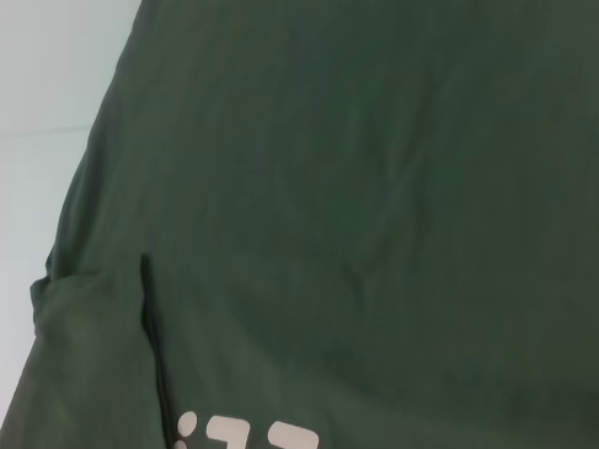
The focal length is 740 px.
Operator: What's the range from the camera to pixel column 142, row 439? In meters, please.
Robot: 0.42m, roughly.
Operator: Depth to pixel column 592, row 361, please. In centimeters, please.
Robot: I'd estimate 30cm.
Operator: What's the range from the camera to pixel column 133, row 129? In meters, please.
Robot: About 0.55m from the camera.
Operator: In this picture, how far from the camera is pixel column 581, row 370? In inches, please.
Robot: The camera is 12in from pixel column 581, row 370.
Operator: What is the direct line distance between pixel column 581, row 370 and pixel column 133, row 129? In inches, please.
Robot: Around 14in.
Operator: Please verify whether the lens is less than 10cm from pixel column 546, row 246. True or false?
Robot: false
